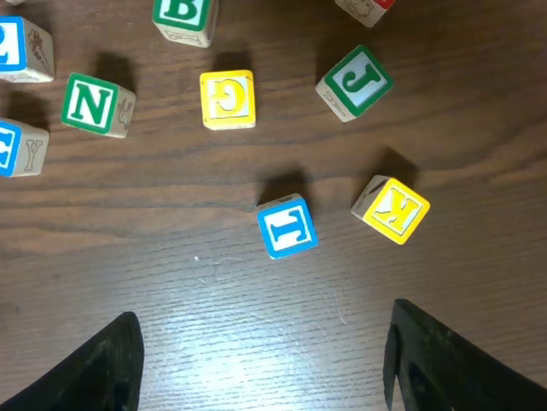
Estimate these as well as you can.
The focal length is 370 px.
Prompt: If I push the block at [357, 81] from its right side, will it move toward the centre or away from the centre of the photo?
[1] toward the centre [2] away from the centre
Response: 1

Prompt: Which direction, right or left, should a viewer glance to move from the block at [357, 81] over to the yellow cube at [228, 86] in this picture?
[1] left [2] right
Response: 1

